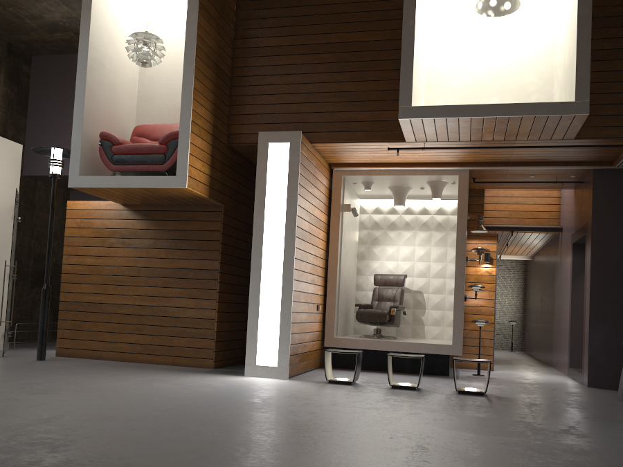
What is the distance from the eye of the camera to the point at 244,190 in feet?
30.1

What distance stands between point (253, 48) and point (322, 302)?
3.72 meters

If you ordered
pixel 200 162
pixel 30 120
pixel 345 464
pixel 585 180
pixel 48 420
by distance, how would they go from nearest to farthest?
pixel 345 464 < pixel 48 420 < pixel 200 162 < pixel 585 180 < pixel 30 120

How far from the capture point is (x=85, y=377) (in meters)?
6.60

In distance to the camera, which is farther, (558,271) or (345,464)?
(558,271)

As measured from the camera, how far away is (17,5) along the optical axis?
363 inches

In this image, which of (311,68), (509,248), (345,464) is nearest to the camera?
(345,464)

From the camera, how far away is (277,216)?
769 cm

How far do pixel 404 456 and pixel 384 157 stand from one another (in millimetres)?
5669

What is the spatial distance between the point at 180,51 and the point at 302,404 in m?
5.67

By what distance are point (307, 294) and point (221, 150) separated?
7.38 ft

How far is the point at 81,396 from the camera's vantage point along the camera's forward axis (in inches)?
208

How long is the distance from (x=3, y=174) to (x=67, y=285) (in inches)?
80.8

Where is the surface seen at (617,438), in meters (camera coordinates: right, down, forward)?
(2.35, 1.57, 4.60)

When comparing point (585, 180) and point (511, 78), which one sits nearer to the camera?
point (511, 78)

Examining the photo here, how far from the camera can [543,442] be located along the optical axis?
430 cm

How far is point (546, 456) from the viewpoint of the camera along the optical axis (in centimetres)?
383

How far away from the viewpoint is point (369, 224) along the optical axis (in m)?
10.9

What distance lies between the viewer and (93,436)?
3.77 meters

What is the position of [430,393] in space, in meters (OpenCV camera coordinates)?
(1.33, 1.79, 6.74)

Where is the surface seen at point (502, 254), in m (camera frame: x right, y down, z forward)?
(4.88, 0.55, 15.69)

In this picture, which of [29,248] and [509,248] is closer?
[29,248]

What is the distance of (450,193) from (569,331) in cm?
297
